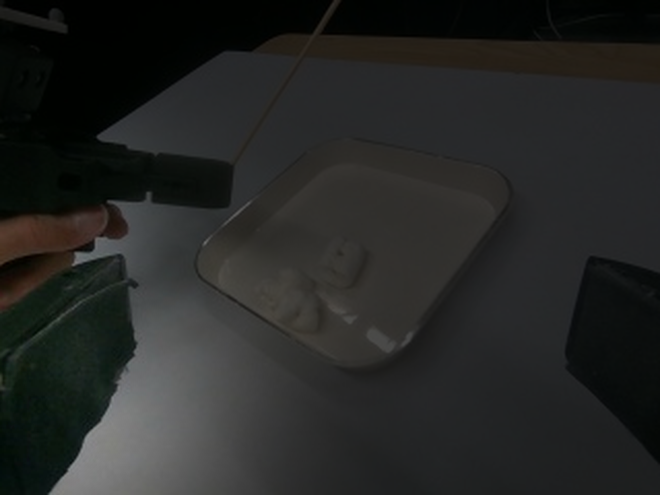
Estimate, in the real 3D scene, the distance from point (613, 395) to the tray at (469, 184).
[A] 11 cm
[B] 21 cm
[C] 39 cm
[B]
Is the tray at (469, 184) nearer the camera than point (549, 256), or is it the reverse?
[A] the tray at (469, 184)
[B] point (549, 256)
[B]
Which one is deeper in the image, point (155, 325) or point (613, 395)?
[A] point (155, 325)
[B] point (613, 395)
[A]
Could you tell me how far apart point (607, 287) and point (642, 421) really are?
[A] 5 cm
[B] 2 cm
[B]
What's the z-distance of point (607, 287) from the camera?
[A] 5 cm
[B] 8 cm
[B]
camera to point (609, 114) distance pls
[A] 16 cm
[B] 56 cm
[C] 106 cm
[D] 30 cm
[D]
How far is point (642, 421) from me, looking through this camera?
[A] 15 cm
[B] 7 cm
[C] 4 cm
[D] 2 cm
[B]
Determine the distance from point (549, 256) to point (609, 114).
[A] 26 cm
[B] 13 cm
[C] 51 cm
[B]
